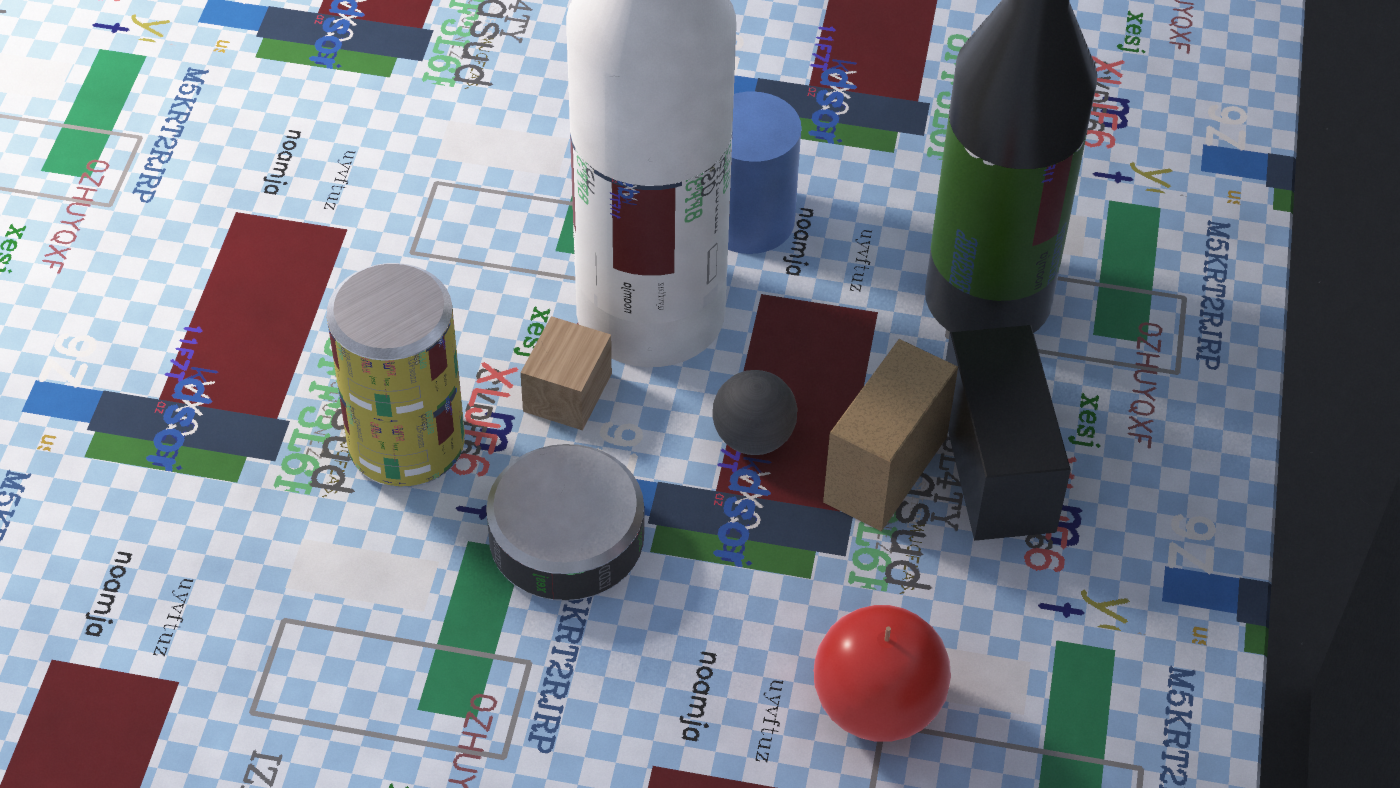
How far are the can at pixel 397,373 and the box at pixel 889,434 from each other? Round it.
About 0.3 metres.
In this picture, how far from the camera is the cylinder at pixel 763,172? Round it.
About 1.4 metres.
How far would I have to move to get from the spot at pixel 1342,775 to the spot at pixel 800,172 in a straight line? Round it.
About 0.9 metres.
